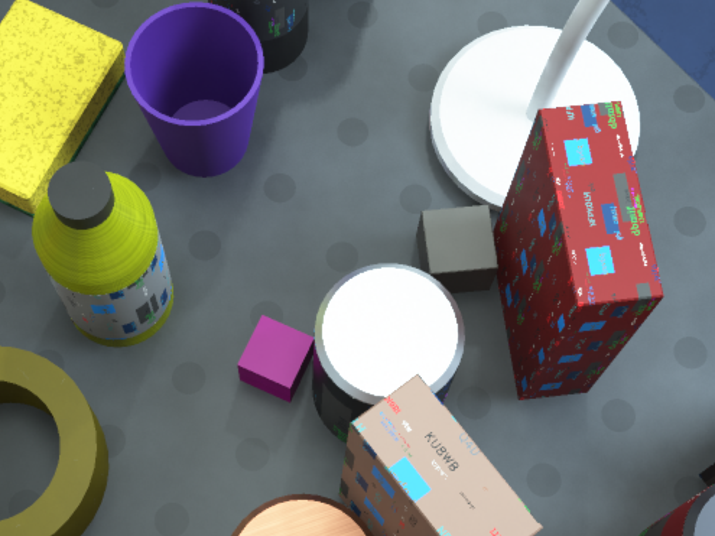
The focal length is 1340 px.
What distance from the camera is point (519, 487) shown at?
74.3cm

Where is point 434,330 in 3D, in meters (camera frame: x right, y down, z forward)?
(0.037, 0.030, 0.656)

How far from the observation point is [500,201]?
78.5 centimetres

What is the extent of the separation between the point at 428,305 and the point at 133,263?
0.484 feet

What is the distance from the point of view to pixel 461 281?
2.495 feet

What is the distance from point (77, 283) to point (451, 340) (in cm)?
18.7

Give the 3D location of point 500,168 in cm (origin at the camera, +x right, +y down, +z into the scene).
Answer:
(8.3, -5.8, 78.9)

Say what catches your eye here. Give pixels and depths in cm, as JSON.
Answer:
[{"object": "cup", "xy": [197, 83], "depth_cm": 79.6}, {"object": "box", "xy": [574, 250], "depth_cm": 61.1}]

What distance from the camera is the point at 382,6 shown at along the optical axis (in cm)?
84.4

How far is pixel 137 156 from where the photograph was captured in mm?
802

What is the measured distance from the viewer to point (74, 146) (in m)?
0.79

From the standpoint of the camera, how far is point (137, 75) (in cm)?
73.7

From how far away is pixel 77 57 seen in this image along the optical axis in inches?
30.97

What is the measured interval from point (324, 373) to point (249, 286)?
0.440 feet
